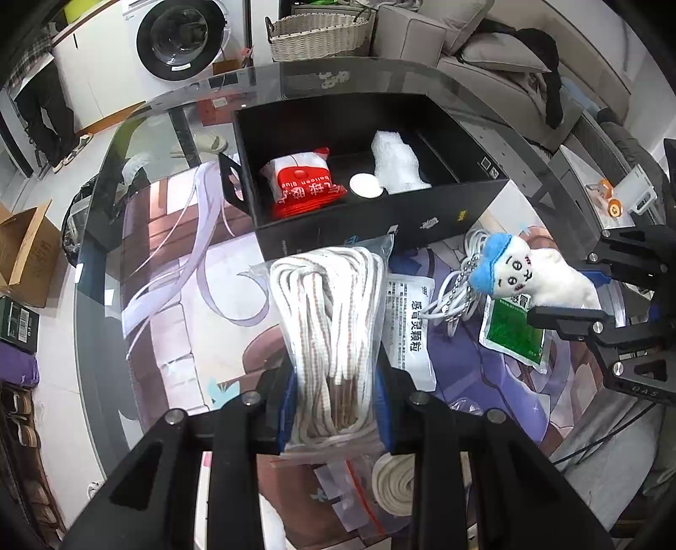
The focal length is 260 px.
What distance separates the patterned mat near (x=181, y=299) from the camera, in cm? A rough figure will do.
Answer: about 16 centimeters
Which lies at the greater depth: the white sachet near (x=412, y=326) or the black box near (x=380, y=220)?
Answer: the white sachet
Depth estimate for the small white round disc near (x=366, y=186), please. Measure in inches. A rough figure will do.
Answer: about 8 inches
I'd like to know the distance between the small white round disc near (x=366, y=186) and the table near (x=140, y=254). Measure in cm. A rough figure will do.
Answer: about 21 centimeters
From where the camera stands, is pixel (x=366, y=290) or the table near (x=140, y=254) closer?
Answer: pixel (x=366, y=290)
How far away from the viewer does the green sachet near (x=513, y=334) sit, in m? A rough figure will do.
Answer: about 0.18 meters
